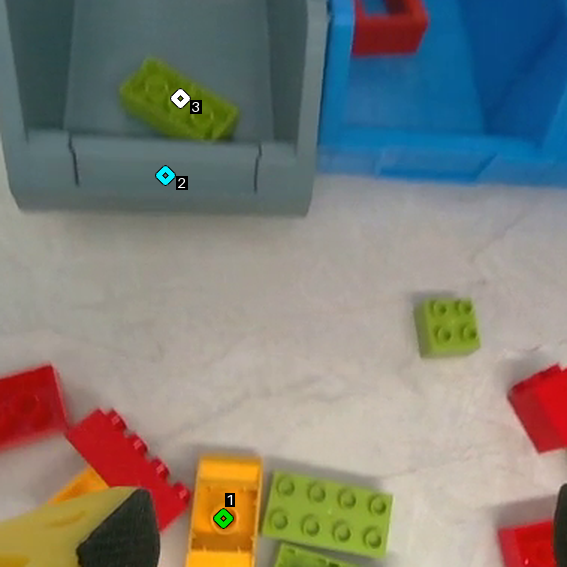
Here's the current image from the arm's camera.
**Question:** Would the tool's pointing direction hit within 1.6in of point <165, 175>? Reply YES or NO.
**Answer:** NO.

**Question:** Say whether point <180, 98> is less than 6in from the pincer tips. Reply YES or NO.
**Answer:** NO.

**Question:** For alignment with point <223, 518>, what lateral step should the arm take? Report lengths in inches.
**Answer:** 2.4 left

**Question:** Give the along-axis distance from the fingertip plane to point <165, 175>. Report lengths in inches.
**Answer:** 9.1

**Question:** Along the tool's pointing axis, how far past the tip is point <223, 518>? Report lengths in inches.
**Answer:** 5.4

